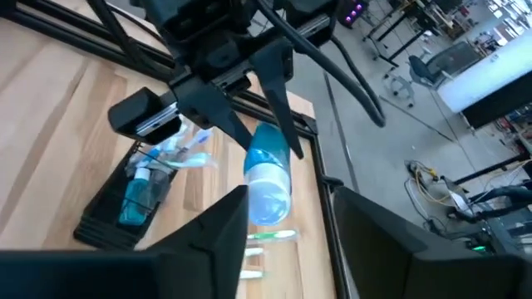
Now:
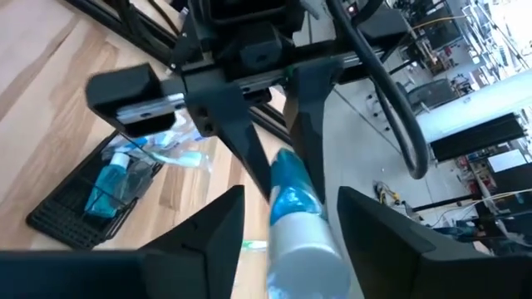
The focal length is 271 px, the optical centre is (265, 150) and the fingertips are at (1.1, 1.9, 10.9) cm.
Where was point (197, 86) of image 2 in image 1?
[184, 93]
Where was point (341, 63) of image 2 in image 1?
[286, 42]
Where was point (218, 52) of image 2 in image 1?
[192, 63]
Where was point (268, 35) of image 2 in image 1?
[223, 40]
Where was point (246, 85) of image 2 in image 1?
[223, 81]
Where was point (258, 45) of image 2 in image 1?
[218, 49]
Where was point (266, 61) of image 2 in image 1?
[230, 59]
